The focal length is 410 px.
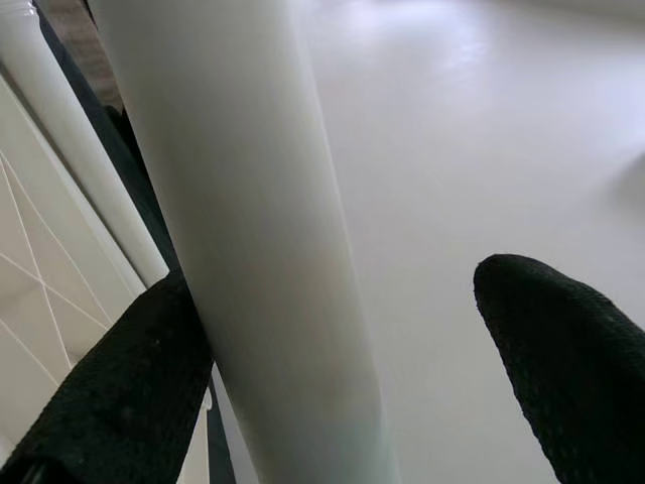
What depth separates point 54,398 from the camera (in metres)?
0.058

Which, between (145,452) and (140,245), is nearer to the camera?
(145,452)

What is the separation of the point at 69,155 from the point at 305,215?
34.0cm

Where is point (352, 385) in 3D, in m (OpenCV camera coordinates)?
(0.006, 0.032, 0.091)

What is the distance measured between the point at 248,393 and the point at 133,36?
6.5 centimetres

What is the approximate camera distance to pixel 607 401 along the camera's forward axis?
0.198 ft

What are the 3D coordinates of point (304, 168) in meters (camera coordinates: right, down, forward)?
(-0.004, -0.013, 0.072)

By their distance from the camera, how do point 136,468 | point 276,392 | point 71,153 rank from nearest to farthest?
point 136,468
point 276,392
point 71,153

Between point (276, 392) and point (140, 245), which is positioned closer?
point (276, 392)

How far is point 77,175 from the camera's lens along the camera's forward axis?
0.340 metres

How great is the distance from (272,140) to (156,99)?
0.063ft

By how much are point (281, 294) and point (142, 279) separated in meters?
0.365

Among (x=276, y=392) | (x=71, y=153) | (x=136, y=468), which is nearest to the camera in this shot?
(x=136, y=468)

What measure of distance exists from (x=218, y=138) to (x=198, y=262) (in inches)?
0.91

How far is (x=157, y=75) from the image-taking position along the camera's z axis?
0.064m

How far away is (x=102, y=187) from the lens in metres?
0.360

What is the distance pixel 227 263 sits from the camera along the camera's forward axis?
2.93 inches

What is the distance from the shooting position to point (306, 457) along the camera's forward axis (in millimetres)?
92

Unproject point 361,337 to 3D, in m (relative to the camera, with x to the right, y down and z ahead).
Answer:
(0.008, 0.020, 0.089)

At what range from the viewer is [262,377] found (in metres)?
0.081

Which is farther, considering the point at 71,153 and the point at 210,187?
the point at 71,153

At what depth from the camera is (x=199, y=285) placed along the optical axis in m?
0.078

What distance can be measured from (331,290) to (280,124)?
0.033 m
